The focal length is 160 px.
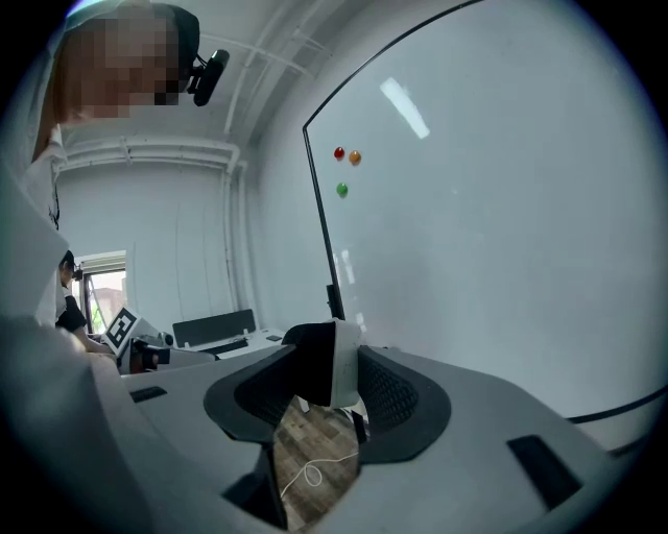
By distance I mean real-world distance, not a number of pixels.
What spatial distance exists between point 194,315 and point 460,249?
191.8 cm

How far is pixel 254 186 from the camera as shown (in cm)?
179.4

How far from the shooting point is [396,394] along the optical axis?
6.1cm

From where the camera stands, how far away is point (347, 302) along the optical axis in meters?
0.39

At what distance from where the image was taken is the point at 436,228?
0.22 meters

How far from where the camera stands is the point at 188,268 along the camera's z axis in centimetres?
124.1

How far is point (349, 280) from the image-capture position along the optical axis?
378 millimetres

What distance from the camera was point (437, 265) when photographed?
0.739ft

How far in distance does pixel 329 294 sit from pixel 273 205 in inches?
55.44

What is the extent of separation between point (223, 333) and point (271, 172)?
1.73 m

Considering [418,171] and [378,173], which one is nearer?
[418,171]

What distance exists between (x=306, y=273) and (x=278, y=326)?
2.926 ft

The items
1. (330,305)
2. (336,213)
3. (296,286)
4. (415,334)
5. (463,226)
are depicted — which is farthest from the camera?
(296,286)

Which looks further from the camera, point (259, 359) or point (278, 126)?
point (278, 126)

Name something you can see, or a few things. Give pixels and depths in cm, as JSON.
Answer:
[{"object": "eraser", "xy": [326, 364], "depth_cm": 9.9}]

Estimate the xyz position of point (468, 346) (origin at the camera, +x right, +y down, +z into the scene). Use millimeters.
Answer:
(217, 126, 192)

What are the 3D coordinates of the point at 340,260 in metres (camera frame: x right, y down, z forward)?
(0.018, -0.021, 0.393)

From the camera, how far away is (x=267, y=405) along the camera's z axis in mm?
68
